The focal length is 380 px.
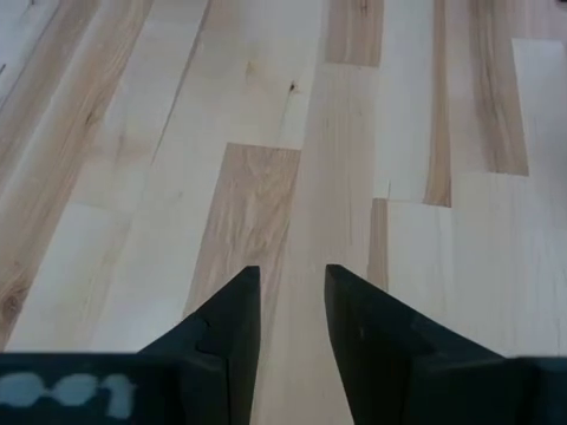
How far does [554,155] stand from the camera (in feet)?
0.758

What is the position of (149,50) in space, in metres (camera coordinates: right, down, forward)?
(-0.098, -0.118, 0.274)

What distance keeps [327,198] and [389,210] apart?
3.4 cm

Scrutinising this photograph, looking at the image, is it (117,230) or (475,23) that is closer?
(117,230)

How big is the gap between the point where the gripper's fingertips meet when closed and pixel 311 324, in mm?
88

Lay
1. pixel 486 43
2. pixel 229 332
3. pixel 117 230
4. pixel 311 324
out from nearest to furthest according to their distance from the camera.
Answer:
pixel 229 332
pixel 311 324
pixel 117 230
pixel 486 43

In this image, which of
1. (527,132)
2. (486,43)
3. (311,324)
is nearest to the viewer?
(311,324)

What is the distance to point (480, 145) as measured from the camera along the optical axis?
235mm

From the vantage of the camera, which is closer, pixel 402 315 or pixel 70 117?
pixel 402 315

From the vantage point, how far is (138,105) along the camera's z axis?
0.252m

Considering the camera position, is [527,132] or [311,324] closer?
[311,324]

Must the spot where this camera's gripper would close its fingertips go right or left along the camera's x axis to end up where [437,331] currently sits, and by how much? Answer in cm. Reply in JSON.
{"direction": "right", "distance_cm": 2.4}

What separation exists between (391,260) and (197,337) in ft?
0.515

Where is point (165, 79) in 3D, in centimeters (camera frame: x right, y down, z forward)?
(-8.2, -9.2, 26.1)

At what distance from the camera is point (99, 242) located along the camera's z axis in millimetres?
210

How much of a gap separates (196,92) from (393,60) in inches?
5.34

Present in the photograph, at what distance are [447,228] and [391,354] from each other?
161mm

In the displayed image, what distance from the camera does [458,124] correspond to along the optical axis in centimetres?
24.1

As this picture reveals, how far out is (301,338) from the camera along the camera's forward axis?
0.187 m

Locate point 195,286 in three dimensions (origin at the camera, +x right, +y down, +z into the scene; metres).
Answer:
(-0.047, 0.039, 0.199)

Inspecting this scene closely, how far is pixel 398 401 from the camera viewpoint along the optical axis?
65 mm

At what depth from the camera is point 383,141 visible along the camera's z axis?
0.237 metres

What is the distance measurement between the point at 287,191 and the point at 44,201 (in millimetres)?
146

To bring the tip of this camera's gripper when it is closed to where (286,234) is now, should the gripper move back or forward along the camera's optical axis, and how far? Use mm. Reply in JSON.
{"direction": "forward", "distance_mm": 101}

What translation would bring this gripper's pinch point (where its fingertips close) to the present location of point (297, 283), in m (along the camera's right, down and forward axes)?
(0.003, 0.017, 0.089)

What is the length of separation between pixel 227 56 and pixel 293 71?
0.162 ft

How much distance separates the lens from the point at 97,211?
8.58 inches
